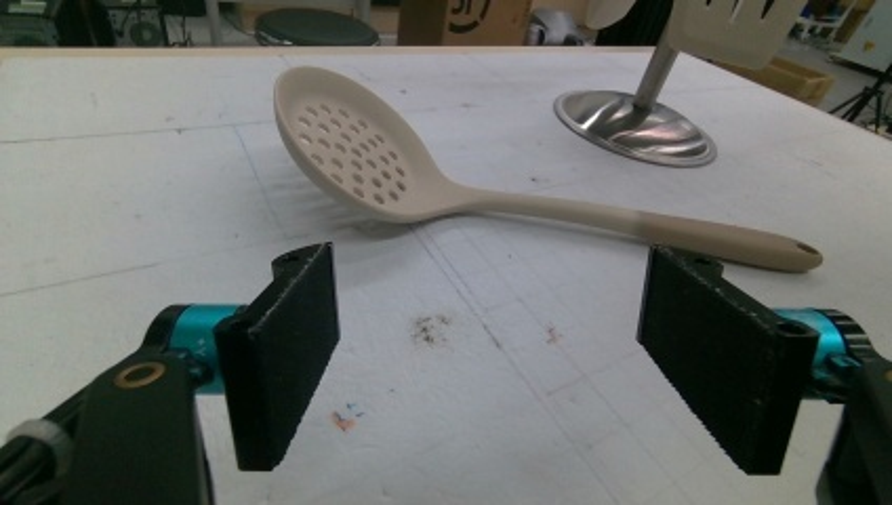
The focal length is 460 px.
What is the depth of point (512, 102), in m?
0.415
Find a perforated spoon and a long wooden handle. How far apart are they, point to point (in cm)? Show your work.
Perforated spoon: at (358, 150), depth ≈ 25.3 cm
Long wooden handle: at (747, 247), depth ≈ 26.6 cm
Difference in the image plane ≈ 23.2 cm
Depth difference = 26.6 - 25.3 = 1.3 cm
Total distance = √(difference in the image plane² + depth difference²) = √(23.2² + 1.3²) = 23.2 cm
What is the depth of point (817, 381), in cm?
7.2
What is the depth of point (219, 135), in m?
0.292
